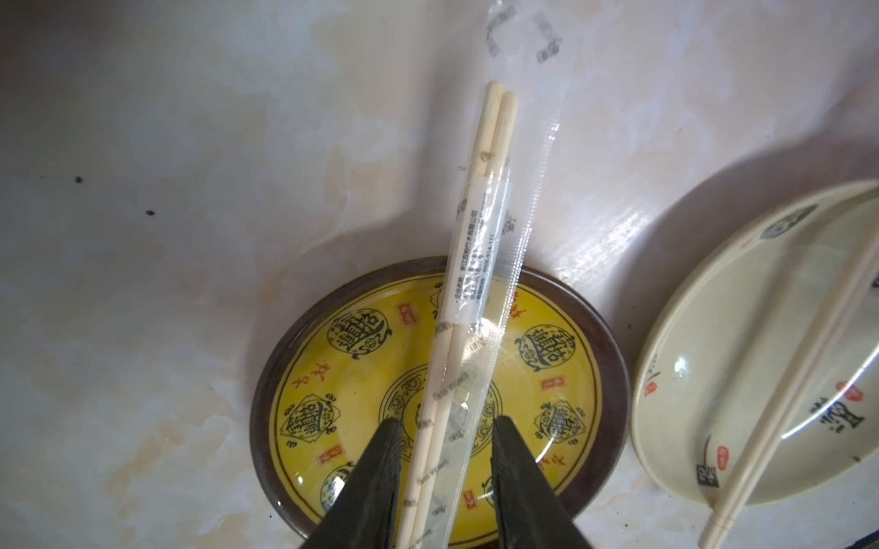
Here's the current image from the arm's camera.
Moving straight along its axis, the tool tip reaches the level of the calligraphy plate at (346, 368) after 3.0 centimetres.
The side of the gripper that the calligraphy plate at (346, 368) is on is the left.
